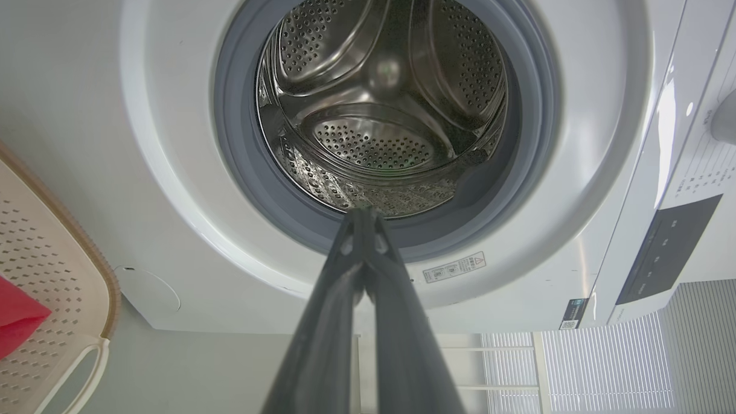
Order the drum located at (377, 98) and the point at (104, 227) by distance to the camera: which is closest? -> point at (104, 227)
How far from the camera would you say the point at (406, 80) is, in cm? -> 63
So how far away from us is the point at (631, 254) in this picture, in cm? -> 34
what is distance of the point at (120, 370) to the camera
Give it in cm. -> 50
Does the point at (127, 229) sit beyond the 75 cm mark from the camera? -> nope
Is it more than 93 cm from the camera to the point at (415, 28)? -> nope
